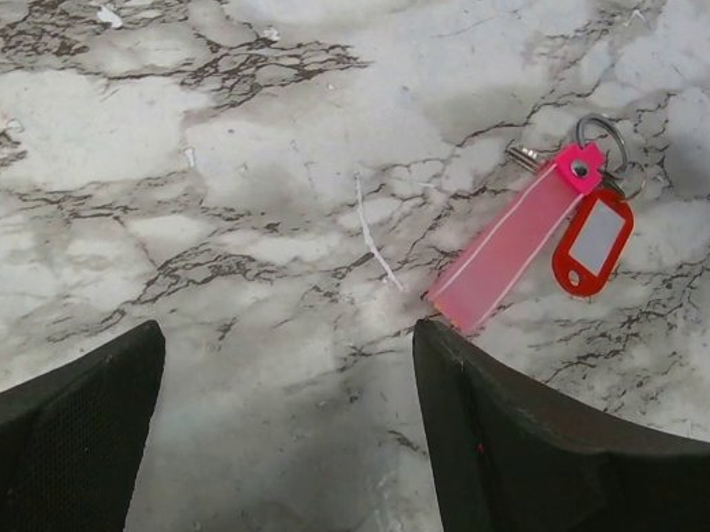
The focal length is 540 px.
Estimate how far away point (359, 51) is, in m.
0.203
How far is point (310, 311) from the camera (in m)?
0.168
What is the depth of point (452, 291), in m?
0.173
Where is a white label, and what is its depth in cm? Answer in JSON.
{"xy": [604, 224], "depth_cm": 20.7}
